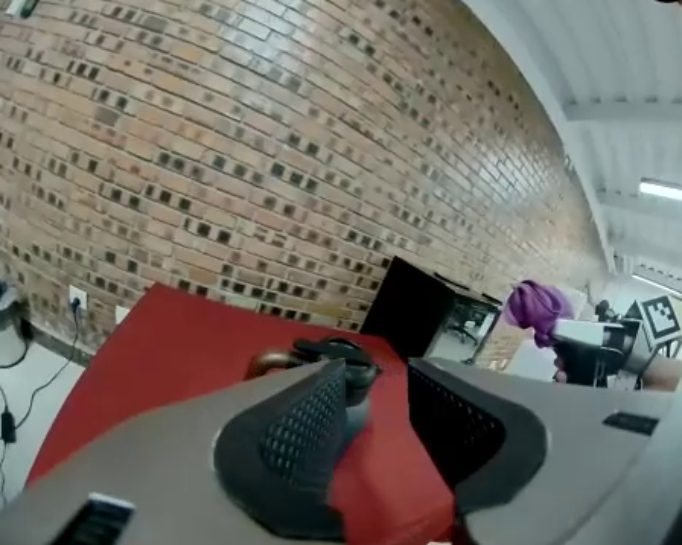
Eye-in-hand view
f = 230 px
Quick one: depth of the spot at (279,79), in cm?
65.2
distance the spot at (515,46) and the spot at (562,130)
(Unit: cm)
92.0
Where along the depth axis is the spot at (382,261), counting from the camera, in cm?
108.1
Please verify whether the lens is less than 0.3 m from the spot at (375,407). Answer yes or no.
No
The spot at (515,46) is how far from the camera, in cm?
77.9
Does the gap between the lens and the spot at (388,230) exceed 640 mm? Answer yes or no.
Yes
